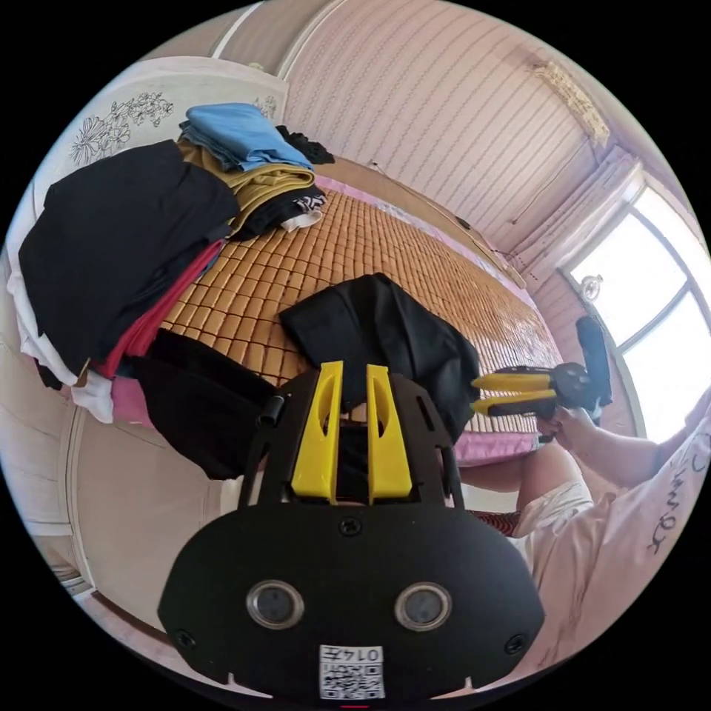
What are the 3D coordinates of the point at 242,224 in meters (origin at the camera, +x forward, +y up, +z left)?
(0.296, 0.252, 0.210)

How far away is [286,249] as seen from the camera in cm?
37.4

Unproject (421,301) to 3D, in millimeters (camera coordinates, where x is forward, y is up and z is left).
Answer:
(486, 151, -156)

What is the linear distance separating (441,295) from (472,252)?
79.8 centimetres

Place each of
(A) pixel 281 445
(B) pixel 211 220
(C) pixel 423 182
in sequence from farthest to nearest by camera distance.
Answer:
(C) pixel 423 182 → (B) pixel 211 220 → (A) pixel 281 445

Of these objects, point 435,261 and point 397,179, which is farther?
point 397,179

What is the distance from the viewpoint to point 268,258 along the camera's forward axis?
0.34 metres

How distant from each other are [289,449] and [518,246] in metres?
2.70

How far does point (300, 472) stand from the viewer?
6.4 centimetres

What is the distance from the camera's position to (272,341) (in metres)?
0.27

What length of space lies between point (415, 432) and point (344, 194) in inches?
36.80

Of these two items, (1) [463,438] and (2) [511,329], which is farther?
(2) [511,329]

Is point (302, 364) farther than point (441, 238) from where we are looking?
No

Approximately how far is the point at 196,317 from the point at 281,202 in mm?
271

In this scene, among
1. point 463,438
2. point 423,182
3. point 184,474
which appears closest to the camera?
point 463,438

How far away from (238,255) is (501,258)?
195.0 centimetres

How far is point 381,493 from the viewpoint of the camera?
2.37 inches

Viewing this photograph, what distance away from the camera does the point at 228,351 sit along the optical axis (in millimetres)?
243

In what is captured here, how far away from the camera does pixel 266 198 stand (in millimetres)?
285

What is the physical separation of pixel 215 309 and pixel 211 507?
653 millimetres

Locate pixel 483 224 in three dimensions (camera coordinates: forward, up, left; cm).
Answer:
(157.0, 136.0, -124.2)

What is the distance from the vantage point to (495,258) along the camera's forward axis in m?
1.26

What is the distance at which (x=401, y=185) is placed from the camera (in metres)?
1.27
